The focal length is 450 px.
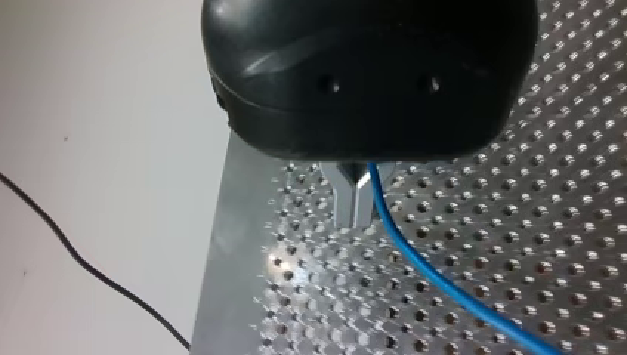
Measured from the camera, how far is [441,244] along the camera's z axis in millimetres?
332

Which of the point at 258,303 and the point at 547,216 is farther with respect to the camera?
the point at 258,303

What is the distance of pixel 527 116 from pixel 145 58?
134.5 cm

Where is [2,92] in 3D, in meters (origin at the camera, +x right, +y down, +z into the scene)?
(-1.069, -0.323, 1.526)

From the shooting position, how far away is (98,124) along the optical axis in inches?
54.42

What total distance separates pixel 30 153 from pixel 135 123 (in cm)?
35.7

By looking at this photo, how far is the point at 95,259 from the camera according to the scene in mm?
1207

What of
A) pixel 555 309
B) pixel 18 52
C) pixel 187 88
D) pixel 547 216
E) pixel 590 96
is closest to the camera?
pixel 555 309

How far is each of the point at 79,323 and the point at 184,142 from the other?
548mm

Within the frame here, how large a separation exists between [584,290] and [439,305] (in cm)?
9.4

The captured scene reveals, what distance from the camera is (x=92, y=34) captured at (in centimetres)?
152.2

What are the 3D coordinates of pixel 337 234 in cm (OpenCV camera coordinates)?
(1.6, 3.7, 35.1)

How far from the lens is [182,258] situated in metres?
1.163

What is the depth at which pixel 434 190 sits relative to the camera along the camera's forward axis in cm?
34.4

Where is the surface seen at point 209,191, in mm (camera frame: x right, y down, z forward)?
(-293, 11, 1220)

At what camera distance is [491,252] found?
32.3 centimetres

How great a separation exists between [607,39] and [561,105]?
0.227 ft

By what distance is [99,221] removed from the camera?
1.252m

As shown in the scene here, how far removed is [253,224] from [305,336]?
0.325ft

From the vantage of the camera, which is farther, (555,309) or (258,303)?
(258,303)

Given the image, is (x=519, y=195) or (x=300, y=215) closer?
(x=519, y=195)

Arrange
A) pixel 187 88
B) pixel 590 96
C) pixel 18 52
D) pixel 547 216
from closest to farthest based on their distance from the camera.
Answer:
pixel 547 216, pixel 590 96, pixel 187 88, pixel 18 52

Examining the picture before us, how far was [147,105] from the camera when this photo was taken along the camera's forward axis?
136.8 cm
